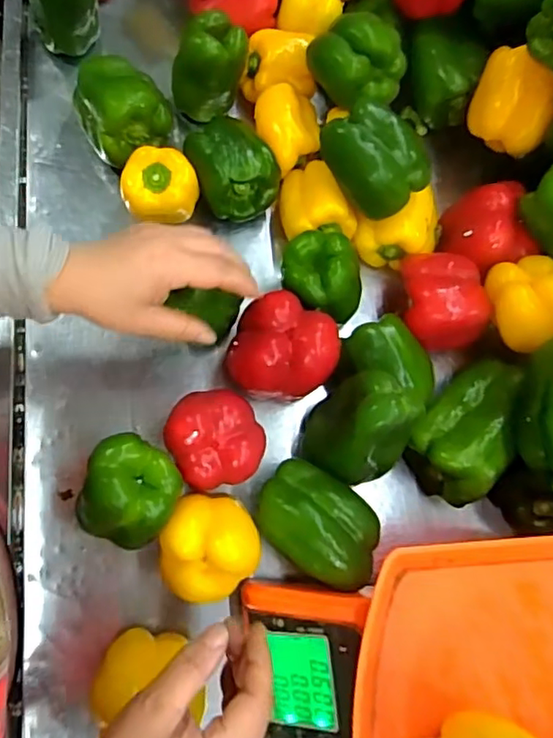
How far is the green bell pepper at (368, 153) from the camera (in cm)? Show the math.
Edge pixels: (351, 109), (406, 204)
True size ~ 10.0 cm
Size in the image = sqrt((406 - 351)**2 + (204 - 109)**2) = 110 px
Focal length ~ 570 px
Distance = focal length * true size / size in the image = 570 * 10.0 / 110 = 51.8 cm
